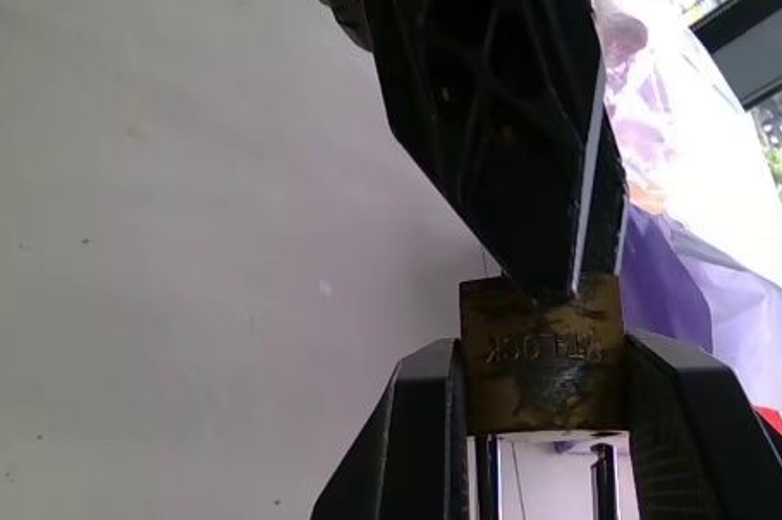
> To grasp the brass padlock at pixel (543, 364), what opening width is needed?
about 2.2cm
